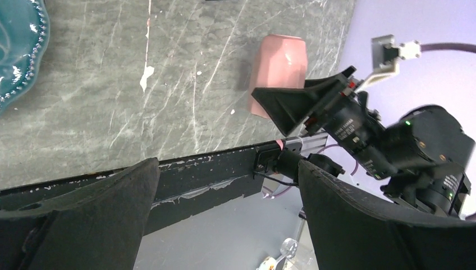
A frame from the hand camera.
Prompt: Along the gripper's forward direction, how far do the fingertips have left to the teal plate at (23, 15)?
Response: 9.9 cm

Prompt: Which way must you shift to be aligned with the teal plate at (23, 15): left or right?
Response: Left

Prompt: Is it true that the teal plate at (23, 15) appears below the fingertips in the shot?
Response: No

